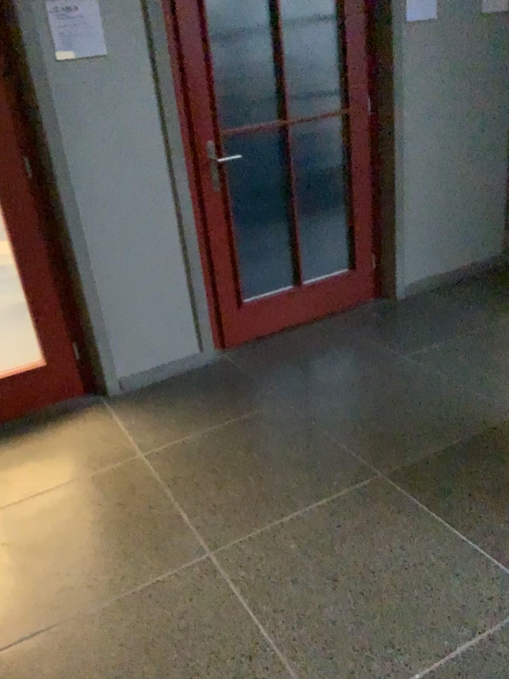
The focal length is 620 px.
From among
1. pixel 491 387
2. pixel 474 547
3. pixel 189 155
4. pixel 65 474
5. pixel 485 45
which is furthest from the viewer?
pixel 485 45

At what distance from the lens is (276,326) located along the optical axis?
11.5 ft

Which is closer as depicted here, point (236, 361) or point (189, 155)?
point (189, 155)

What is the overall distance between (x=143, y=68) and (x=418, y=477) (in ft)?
6.64

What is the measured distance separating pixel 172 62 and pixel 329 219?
140cm

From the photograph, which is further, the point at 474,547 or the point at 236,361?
the point at 236,361

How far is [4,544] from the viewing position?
6.89ft

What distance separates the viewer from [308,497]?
2.17m

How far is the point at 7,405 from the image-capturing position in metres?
2.89

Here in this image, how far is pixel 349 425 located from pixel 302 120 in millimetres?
1691

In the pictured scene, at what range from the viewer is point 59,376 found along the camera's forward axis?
9.84 ft

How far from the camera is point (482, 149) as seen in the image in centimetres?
381

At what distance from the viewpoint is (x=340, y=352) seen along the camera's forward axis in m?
3.17

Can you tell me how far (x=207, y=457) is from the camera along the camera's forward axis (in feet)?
8.09

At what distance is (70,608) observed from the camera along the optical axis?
1.82 m

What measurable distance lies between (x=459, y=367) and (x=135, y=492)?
5.19ft

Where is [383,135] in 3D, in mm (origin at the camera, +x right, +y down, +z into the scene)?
(713, -1122, 3414)

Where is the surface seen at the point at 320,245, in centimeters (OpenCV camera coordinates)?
(40, -57, 379)

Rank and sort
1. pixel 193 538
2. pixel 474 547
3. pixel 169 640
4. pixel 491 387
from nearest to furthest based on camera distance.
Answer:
pixel 169 640 < pixel 474 547 < pixel 193 538 < pixel 491 387

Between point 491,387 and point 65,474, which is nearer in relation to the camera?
point 65,474

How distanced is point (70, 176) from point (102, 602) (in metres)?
1.74

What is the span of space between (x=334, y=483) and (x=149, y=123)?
174 centimetres

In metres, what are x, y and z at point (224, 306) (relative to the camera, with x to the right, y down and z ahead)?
(-0.16, -0.18, 3.33)
